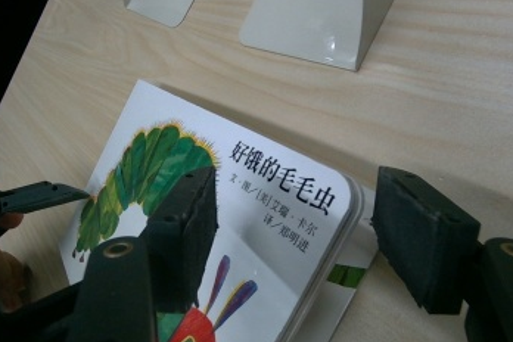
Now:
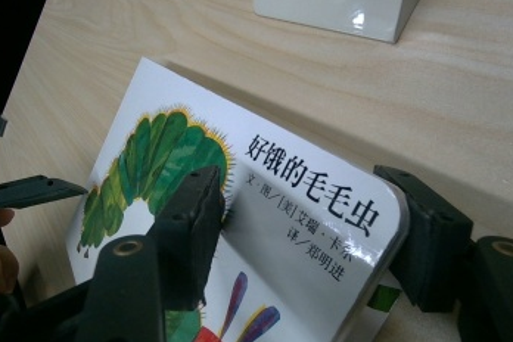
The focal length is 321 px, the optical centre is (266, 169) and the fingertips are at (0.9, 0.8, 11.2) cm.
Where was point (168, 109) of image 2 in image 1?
[162, 124]
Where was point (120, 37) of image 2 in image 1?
[114, 61]
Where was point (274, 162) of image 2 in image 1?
[253, 163]
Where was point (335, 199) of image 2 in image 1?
[302, 188]
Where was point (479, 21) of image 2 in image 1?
[419, 56]
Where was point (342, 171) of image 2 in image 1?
[307, 166]
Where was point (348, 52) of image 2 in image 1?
[319, 78]
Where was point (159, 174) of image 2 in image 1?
[153, 180]
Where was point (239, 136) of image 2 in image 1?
[224, 143]
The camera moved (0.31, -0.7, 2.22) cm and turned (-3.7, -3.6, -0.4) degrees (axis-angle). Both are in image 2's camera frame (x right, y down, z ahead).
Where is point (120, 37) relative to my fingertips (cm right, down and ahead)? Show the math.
In image 1: (114, 61)
Lens distortion: small
Corrected for the turn = (114, 61) rotated by (3.7, 3.6, 0.4) degrees = (136, 40)
Disparity in x = 136 - 120 = 16 px
Pixels from centre = 136 - 266 = -130 px
Depth = (focal length · move right - pixels from centre · move ahead) / disparity = (321 · 0.31 - (-130) · 2.22) / 16 = (99.51 - (-288.6)) / 16 = 388.11 / 16 = 24.3 cm
Right of the camera ≈ -11.2 cm
Down from the camera ≈ -10.0 cm
Offset = (right, down, depth) - fingertips = (-11.2, -10.0, 24.3) - (0.9, 0.8, 11.2) = (-12.1, -10.8, 13.1) cm
Is that point where the fingertips would close? no
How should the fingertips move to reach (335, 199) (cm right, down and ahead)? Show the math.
In image 1: (302, 188)
Lens distortion: small
Corrected for the turn = (302, 188) rotated by (3.7, 3.6, 0.4) degrees = (322, 168)
Disparity in y = 168 - 199 = -31 px
Pixels from centre = 168 - 169 = -1 px
Depth = (focal length · move down - pixels from centre · move ahead) / disparity = (321 · (-0.7) - (-1) · 2.22) / (-31) = (-224.7 - (-2.22)) / (-31) = -222.48 / (-31) = 7.2 cm
Right of the camera = (x - centre x) · depth / focal length = (335 - 266) · 7.2 / 321 = 1.5 cm
Down from the camera = (y - centre y) · depth / focal length = (199 - 169) · 7.2 / 321 = 0.7 cm
Offset = (right, down, depth) - fingertips = (1.5, 0.7, 7.2) - (0.9, 0.8, 11.2) = (0.6, -0.1, -4.0) cm
Is that point where the fingertips would close? maybe
